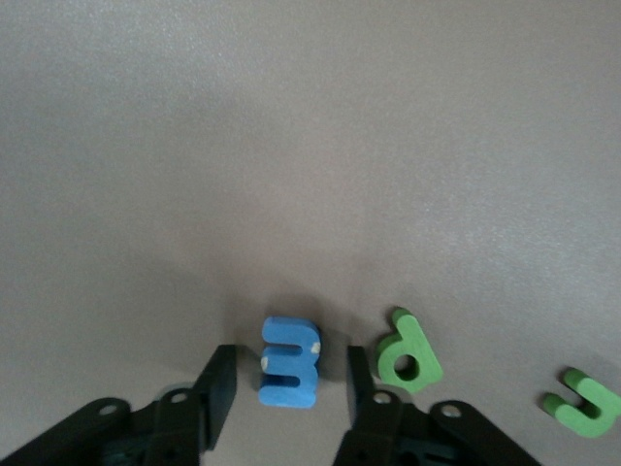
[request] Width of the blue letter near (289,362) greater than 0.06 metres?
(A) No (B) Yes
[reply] (A) No
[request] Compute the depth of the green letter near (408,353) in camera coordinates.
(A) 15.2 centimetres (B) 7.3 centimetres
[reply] (A) 15.2 centimetres
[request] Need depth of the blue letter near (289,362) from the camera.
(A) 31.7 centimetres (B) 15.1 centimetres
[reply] (B) 15.1 centimetres
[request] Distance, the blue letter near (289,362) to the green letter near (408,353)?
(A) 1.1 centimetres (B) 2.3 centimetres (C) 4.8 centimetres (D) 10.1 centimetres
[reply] (C) 4.8 centimetres
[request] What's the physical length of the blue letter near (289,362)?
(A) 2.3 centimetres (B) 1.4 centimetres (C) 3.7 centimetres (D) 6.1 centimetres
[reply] (C) 3.7 centimetres
